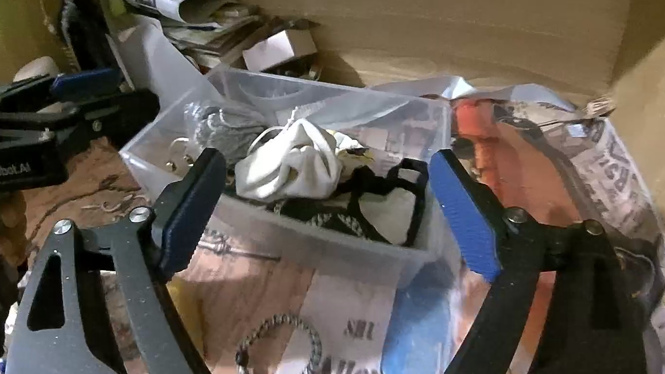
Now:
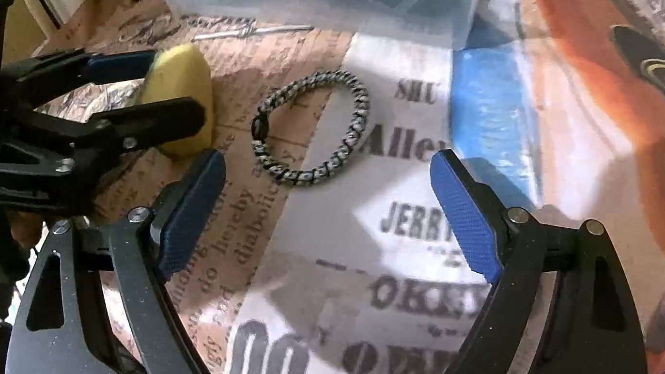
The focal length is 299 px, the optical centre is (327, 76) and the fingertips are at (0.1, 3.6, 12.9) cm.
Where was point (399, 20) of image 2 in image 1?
[355, 258]
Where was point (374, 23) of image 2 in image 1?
[333, 260]
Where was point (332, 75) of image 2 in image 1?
[295, 321]
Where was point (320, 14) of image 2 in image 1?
[288, 244]
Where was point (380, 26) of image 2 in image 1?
[338, 263]
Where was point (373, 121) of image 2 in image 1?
[325, 354]
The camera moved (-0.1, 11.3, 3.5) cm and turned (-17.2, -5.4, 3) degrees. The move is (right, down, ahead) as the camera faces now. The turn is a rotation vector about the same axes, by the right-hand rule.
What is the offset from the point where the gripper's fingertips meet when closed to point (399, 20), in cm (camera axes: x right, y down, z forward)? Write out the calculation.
Same point in image 1: (355, 258)
Lens distortion: too large to triangulate
Depth: about 17.5 cm
Right of the camera: about 4.4 cm
Down from the camera: about -3.4 cm
Offset = (right, down, depth) - fingertips = (4.4, -3.4, 17.5) - (0.1, 3.6, 12.9) = (4.3, -7.0, 4.6) cm
Between the fingers? no
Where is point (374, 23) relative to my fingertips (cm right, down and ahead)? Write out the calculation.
Same point in image 1: (333, 260)
Lens distortion: too large to triangulate
Depth: about 18.4 cm
Right of the camera = (x - centre x) * depth / focal length = (374 - 327) * 18.4 / 299 = 2.9 cm
Down from the camera = (y - centre y) * depth / focal length = (23 - 76) * 18.4 / 299 = -3.3 cm
Offset = (right, down, depth) - fingertips = (2.9, -3.3, 18.4) - (0.1, 3.6, 12.9) = (2.8, -6.9, 5.5) cm
Between the fingers? no
